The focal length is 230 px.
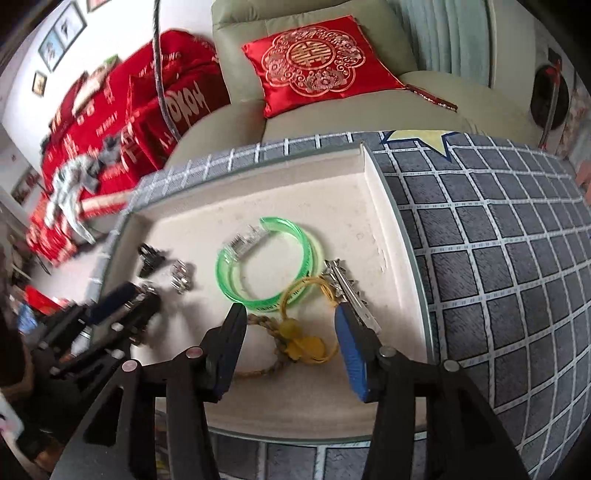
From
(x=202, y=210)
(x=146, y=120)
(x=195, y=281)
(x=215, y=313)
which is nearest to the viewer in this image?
(x=215, y=313)

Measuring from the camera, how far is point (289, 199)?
20.8 centimetres

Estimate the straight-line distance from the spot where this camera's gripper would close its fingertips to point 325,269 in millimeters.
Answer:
43

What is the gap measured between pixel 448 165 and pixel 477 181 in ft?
0.118

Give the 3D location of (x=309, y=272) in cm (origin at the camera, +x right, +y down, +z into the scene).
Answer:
(1.4, 1.4, 15.4)

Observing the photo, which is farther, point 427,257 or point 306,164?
point 306,164

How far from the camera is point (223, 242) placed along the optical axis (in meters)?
0.203

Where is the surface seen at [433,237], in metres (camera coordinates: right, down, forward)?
(0.113, -0.012, 0.152)

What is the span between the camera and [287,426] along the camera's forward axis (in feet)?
0.373

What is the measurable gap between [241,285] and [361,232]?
102mm

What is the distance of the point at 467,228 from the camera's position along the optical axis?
0.477 ft

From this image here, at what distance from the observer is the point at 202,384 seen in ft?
0.208

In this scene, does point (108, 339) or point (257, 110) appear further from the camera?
point (257, 110)

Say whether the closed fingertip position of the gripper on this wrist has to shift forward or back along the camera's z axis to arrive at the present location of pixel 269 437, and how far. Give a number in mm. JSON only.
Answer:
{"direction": "back", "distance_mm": 42}

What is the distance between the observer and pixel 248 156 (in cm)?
27.5

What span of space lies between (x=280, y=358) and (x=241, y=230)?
11.8 cm

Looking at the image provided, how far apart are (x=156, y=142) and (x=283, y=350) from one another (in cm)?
77.0

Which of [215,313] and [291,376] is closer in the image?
[291,376]

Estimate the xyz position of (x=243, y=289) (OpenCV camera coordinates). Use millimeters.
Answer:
(-35, 29, 171)

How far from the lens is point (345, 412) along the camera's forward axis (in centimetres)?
11.0

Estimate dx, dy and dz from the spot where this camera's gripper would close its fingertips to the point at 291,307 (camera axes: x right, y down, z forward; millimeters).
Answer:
(0, 1, 23)

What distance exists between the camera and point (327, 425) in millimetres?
108

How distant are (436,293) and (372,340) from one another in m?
0.083

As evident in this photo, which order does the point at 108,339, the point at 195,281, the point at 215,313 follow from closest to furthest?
the point at 108,339 < the point at 215,313 < the point at 195,281

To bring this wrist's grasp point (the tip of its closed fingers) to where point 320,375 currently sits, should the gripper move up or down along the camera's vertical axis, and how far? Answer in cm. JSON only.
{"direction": "down", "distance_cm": 4.0}

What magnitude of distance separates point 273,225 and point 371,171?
0.095m

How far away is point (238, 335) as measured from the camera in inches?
3.77
